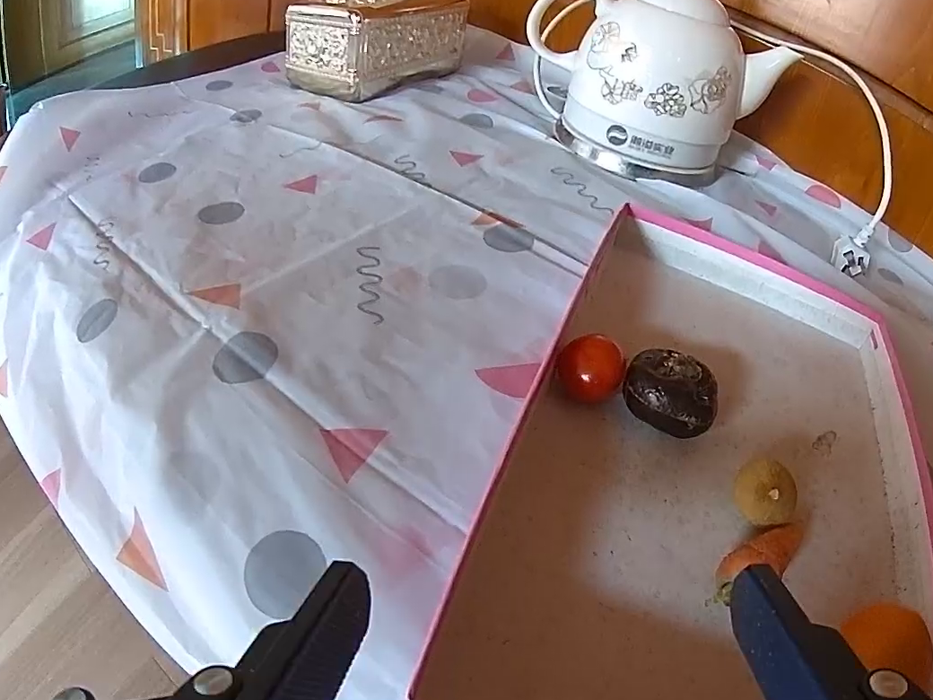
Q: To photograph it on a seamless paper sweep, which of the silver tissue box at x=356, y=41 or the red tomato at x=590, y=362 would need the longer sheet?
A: the silver tissue box
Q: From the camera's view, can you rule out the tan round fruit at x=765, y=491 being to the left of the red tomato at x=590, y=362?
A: yes
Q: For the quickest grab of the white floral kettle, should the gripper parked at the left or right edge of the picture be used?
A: right
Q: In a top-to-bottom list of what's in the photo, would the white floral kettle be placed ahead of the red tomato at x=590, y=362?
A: yes
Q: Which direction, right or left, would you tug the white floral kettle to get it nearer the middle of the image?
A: left
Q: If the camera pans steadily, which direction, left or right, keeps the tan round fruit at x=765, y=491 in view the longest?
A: right
